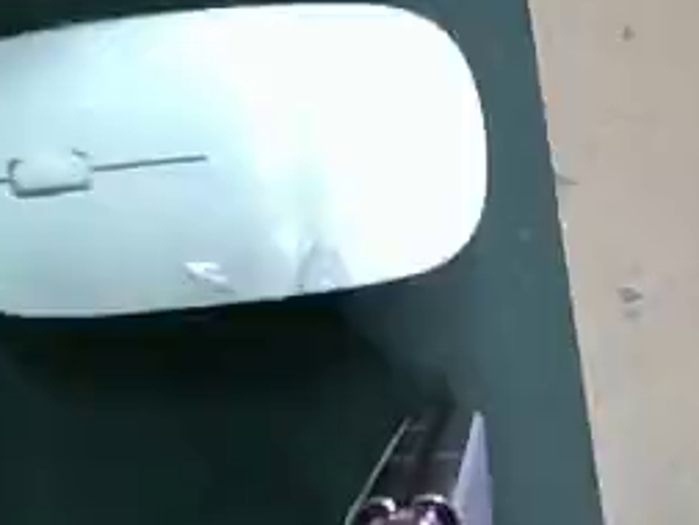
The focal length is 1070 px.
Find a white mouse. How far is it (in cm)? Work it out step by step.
Position in the image: (189, 161)
Edges: (188, 11), (218, 306)
Size in the image = √((218 - 188)² + (306 - 11)²) = 297 px
Physical size ≈ 5.7 cm
Depth = focal length · physical size / size in the image = 1070 · 5.7 / 297 = 20.5 cm
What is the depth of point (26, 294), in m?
0.209
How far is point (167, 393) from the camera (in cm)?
23.4
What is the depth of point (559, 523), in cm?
25.3
